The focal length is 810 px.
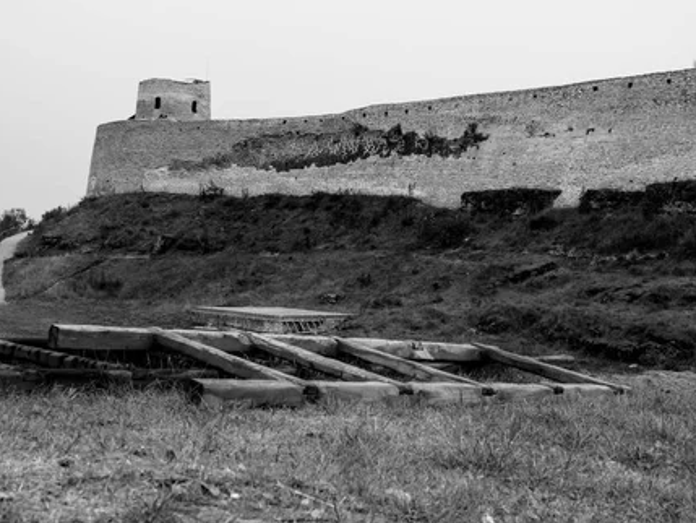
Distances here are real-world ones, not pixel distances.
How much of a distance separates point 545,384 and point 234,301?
62.7 ft

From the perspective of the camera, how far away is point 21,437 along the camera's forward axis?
4625 mm

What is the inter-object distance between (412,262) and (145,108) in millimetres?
29764

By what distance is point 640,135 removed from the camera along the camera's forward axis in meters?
27.9

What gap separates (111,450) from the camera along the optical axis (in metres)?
4.53

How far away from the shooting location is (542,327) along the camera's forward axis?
62.7 ft

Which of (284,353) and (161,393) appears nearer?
(161,393)

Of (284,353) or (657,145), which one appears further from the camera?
(657,145)

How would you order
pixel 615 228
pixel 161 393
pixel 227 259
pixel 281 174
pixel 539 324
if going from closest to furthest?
pixel 161 393
pixel 539 324
pixel 615 228
pixel 227 259
pixel 281 174

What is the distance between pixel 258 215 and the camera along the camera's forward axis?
124 feet

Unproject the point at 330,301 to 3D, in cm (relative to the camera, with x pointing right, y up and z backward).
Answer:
(-57, -127, -2581)

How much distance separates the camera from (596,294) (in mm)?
21515

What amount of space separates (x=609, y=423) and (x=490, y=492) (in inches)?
119

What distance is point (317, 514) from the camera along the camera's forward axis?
3.75 metres

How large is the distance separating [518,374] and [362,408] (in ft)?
16.4

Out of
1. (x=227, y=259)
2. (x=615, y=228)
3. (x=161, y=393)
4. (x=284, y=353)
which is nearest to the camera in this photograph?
(x=161, y=393)

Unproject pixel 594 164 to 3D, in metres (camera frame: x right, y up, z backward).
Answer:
(8.81, 3.45, -28.91)

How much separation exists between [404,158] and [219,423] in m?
30.0

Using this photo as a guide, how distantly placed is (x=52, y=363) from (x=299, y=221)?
27.9 m

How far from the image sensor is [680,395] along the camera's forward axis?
9836mm

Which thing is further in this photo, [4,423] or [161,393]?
[161,393]

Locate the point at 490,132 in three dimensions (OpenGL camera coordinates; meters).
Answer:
(5.73, 5.18, -32.42)

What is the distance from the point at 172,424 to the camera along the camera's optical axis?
17.5 ft
